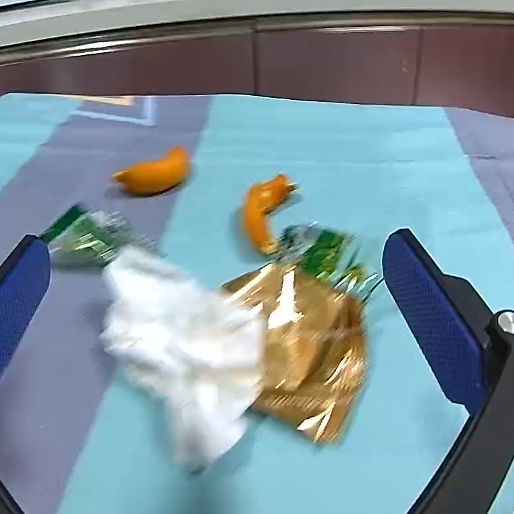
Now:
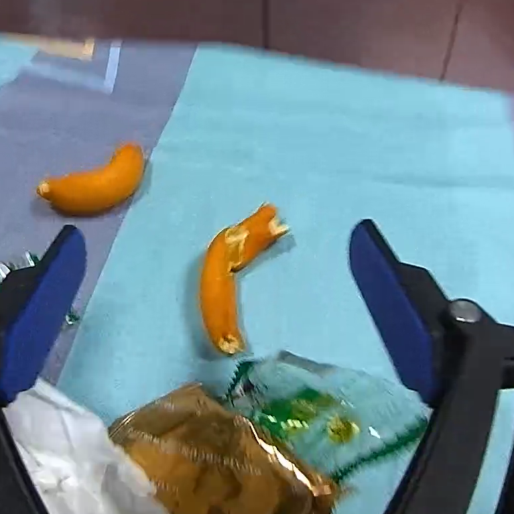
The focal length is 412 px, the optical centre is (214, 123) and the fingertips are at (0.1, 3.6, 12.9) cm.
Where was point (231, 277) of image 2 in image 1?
[263, 216]
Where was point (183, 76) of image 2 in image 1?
[208, 112]
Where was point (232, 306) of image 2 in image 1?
[267, 231]
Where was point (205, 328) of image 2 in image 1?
[251, 243]
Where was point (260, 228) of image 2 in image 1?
[279, 185]
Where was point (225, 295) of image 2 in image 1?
[262, 225]
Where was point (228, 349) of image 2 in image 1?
[268, 251]
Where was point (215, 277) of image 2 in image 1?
[254, 211]
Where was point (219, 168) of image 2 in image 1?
[245, 162]
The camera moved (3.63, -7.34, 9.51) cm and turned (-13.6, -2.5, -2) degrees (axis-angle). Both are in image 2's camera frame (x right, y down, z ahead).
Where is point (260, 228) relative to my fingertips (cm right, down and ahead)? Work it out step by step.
In image 1: (279, 185)
Lens distortion: small
Corrected for the turn = (279, 185) rotated by (13.6, 2.5, 2) degrees = (297, 89)
Disparity in y = 89 - 228 = -139 px
Pixels from centre = 89 - 123 = -34 px
Depth = (focal length * move down - pixels from centre * move ahead) / disparity = (412 * (-7.34) - (-34) * 9.51) / (-139) = (-3024.08 - (-323.34)) / (-139) = -2700.74 / (-139) = 19.4 cm
Right of the camera ≈ 2.2 cm
Down from the camera ≈ 5.1 cm
From the fingertips = (right, down, depth) - fingertips = (2.2, 5.1, 19.4) - (0.1, 3.6, 12.9) = (2.1, 1.5, 6.5) cm
Would the fingertips close on that exact spot? no
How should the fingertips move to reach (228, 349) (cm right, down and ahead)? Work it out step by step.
In image 1: (268, 251)
Lens distortion: too large to triangulate
Depth by eye ≈ 15.2 cm
Right of the camera ≈ 0.6 cm
Down from the camera ≈ 9.4 cm
From the fingertips = (right, down, depth) - fingertips = (0.6, 9.4, 15.2) - (0.1, 3.6, 12.9) = (0.5, 5.8, 2.3) cm
Would the fingertips close on that exact spot? no
